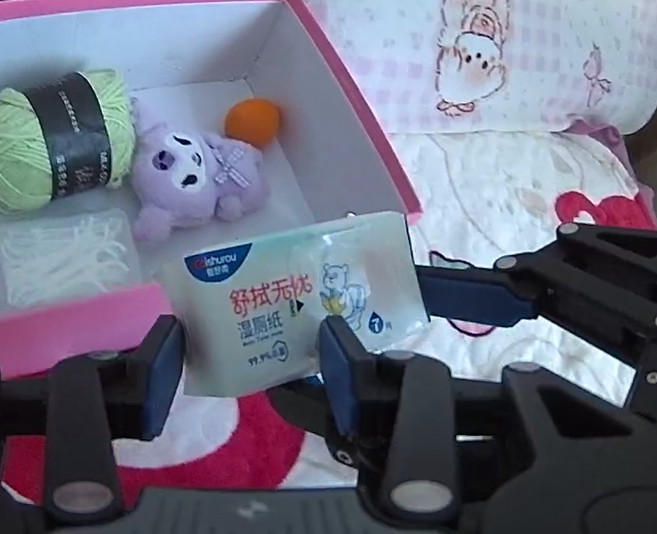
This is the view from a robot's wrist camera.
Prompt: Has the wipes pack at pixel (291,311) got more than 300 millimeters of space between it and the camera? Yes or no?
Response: No.

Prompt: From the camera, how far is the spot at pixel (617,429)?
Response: 7.9 centimeters.

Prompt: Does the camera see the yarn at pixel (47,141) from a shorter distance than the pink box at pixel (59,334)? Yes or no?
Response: No.

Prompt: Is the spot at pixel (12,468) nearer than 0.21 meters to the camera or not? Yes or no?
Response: No.

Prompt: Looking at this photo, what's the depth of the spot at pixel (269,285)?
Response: 15.6 centimeters.

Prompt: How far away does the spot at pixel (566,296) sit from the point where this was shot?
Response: 16.6 centimeters.

